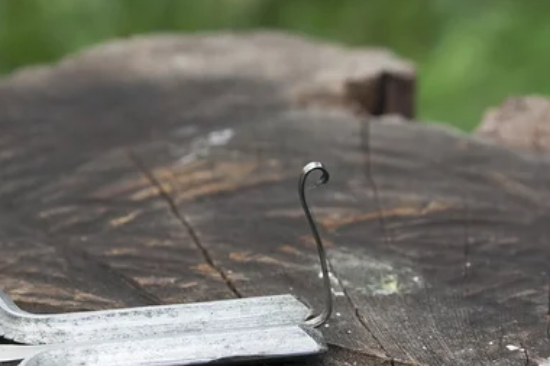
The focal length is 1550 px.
**Question:** What is the real-world size of the looped wire end at (x=317, y=237) at its longest in meters? Tell me briefly.
**Answer:** 0.027 metres.

**Question:** From the camera, how far is the looped wire end at (x=317, y=237) in meters? Answer in a sentence.
**Answer:** I'd say 0.254 metres.

